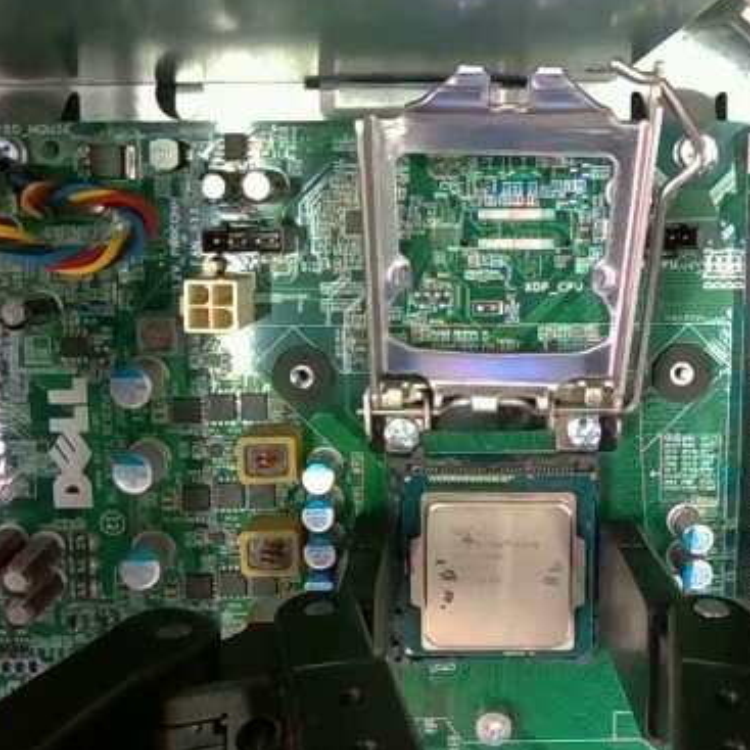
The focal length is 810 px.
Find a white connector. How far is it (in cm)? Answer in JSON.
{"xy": [219, 303], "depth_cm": 14.8}
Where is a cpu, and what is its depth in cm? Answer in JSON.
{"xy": [501, 571], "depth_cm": 15.7}
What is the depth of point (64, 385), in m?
0.159
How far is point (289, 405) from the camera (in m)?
0.160
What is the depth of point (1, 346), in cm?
15.8
